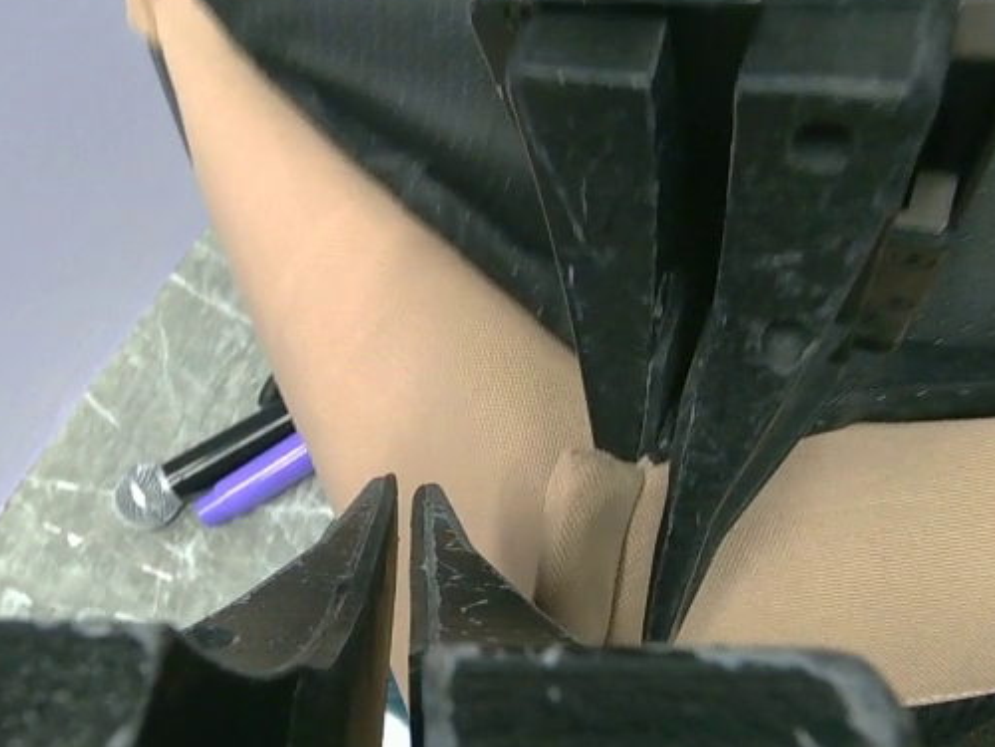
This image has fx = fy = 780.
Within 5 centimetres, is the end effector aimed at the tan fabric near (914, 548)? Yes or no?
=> no
